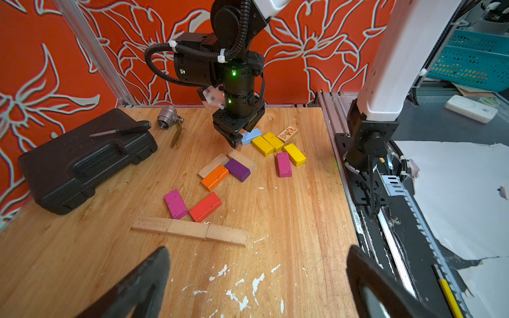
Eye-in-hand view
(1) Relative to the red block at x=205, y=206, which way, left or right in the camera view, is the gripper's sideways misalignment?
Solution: Right.
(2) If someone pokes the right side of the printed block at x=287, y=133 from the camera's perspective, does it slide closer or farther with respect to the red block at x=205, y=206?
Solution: Closer.
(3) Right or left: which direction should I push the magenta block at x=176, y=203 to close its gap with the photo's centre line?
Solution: Right.
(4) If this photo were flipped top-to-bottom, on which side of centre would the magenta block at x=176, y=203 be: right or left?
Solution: Left.
